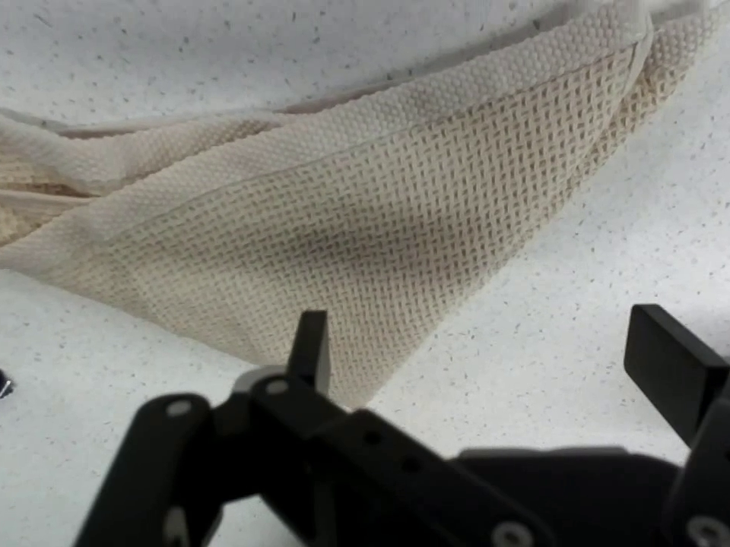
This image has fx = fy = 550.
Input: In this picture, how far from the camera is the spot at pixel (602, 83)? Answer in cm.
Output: The spot at pixel (602, 83) sits about 20.0cm away.
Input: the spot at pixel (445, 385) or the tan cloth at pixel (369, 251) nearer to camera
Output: Should be the tan cloth at pixel (369, 251).
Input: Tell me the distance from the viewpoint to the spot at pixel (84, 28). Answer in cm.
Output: I'd say 21.6cm.
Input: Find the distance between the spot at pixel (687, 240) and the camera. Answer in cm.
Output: Looks like 26.9cm.
